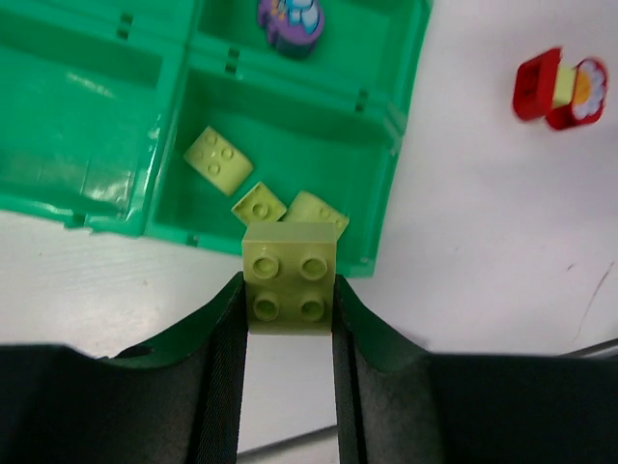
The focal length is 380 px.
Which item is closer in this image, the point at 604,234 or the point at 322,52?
the point at 322,52

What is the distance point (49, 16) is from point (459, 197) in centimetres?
33.9

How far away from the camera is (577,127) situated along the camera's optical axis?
387mm

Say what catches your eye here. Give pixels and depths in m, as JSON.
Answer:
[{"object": "yellow-green brick", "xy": [291, 278], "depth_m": 0.130}]

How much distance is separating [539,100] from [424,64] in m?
0.109

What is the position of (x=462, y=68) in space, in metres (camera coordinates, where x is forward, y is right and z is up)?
(0.356, 0.147, 0.158)

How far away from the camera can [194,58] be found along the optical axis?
0.231 m

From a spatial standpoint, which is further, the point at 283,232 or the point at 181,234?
the point at 181,234

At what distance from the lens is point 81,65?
27.2 centimetres

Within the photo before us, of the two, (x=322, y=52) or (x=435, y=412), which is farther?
(x=322, y=52)

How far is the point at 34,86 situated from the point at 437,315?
38.9 centimetres

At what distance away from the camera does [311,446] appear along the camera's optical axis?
1.114ft

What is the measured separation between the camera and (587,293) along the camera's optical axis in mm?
400

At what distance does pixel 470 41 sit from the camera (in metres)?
0.356

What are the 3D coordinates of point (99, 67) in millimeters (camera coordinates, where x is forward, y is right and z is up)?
(268, -149, 120)

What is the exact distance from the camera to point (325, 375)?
34.3 centimetres

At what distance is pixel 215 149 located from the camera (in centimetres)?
29.0

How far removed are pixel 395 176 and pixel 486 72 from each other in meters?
0.138
